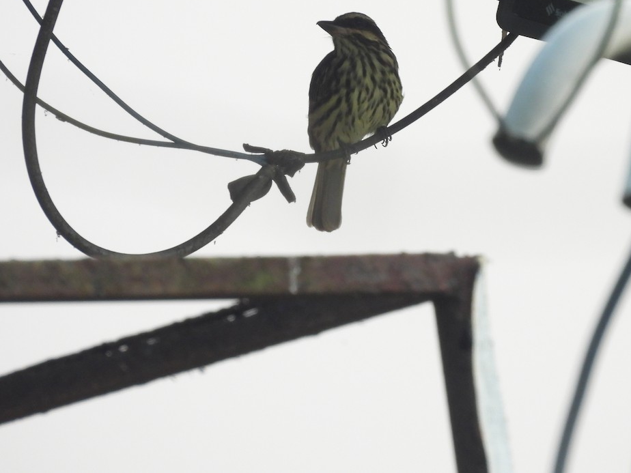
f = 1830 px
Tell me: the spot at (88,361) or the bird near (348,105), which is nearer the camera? the spot at (88,361)
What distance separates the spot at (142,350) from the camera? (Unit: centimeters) 75.7 cm
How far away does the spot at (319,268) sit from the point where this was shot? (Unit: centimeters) 74.4 cm
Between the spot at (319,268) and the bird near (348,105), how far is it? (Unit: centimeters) 79.6 cm
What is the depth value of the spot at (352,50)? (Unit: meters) 1.553 m
